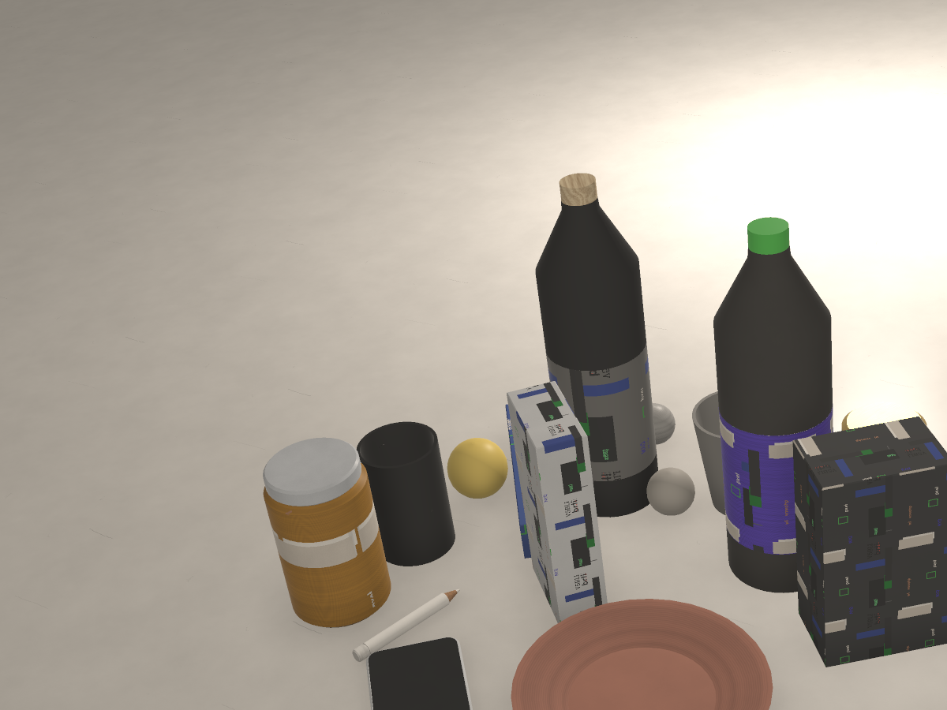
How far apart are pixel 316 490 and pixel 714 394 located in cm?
37.0

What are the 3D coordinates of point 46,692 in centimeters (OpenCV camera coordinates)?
(-35.5, 28.1, 118.3)

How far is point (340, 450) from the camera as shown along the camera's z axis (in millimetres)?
1173

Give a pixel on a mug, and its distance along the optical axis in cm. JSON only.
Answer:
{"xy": [408, 492], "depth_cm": 122.0}

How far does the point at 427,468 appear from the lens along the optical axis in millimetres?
1220

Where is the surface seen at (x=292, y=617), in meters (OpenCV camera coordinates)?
(-0.156, 0.226, 1.222)

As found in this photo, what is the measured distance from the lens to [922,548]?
3.396ft

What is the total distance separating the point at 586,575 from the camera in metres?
1.135

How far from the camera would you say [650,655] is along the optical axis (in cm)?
111.4

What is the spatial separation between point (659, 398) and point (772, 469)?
1.127 feet

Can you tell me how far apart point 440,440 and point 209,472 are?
0.236m

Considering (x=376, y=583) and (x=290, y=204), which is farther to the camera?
(x=290, y=204)

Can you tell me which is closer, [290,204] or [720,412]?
[720,412]

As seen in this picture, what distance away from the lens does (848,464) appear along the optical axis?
1017 millimetres

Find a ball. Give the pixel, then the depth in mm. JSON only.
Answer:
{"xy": [671, 491], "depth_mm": 1244}

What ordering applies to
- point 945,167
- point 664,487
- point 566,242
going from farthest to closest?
point 945,167, point 664,487, point 566,242

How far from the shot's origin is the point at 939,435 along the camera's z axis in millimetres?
1318

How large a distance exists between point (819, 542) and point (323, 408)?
2.098 ft

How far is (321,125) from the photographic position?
2.267 metres
